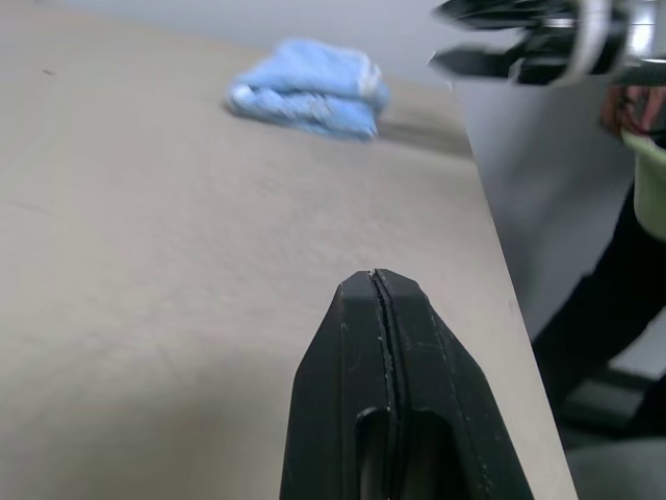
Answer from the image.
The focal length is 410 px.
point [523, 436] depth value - 17.1cm
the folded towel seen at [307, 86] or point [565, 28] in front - point [565, 28]
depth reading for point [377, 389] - 6.1cm
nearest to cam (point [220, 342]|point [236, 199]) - point [220, 342]
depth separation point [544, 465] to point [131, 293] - 3.3cm
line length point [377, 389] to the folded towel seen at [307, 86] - 38.5cm
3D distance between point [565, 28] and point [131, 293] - 33.6cm
